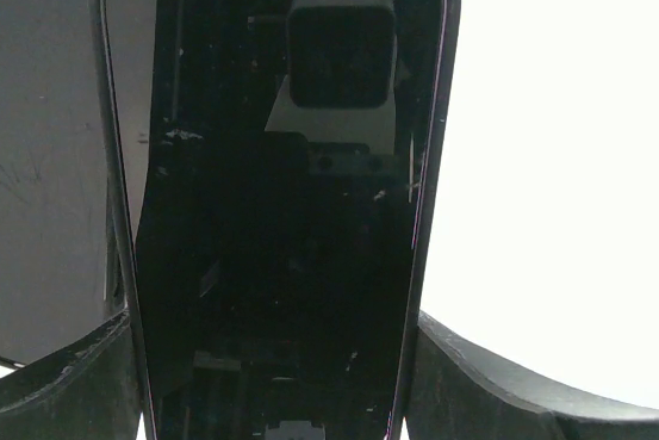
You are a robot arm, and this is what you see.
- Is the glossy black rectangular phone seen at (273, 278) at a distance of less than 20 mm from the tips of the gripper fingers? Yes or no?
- No.
